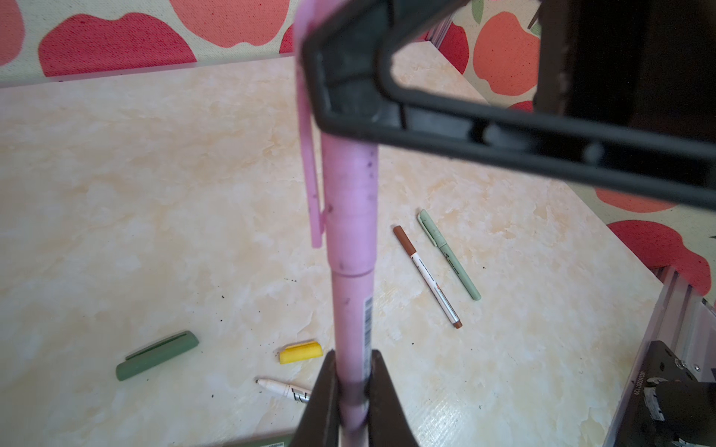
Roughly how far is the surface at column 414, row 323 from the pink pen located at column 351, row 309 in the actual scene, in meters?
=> Looks like 0.267 m.
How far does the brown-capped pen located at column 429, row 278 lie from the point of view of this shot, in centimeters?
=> I'd say 32.9 cm.
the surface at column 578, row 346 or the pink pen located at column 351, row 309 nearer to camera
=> The pink pen located at column 351, row 309 is in front.
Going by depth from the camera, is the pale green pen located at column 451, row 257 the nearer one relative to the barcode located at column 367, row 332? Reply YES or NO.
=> NO
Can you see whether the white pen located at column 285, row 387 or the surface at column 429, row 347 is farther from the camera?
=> That would be the surface at column 429, row 347.
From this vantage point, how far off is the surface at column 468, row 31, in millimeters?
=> 647 mm from the camera.
